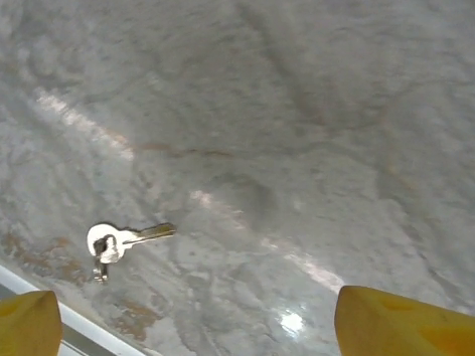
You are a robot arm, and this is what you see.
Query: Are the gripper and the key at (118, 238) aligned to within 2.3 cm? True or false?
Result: false
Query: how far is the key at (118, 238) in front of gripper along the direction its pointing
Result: 5.2 cm
